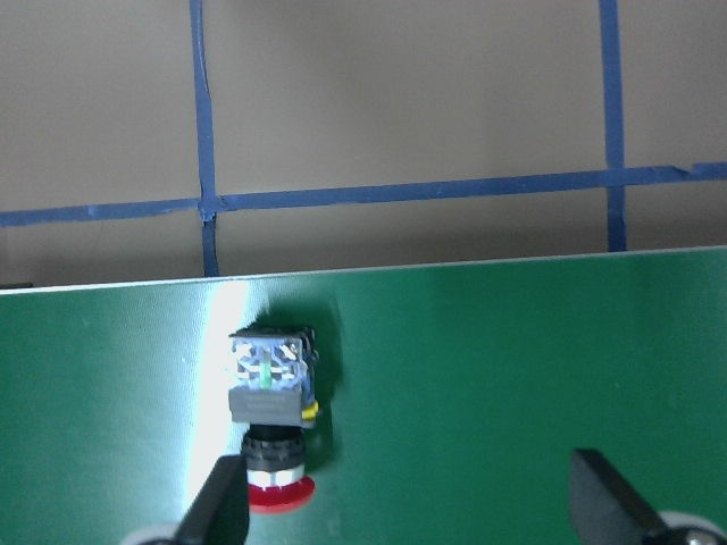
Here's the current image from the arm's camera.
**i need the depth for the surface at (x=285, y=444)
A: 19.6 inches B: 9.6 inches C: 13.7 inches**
B

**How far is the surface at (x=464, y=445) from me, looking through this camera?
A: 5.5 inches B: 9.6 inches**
B

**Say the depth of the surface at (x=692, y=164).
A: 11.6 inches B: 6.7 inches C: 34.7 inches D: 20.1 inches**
A

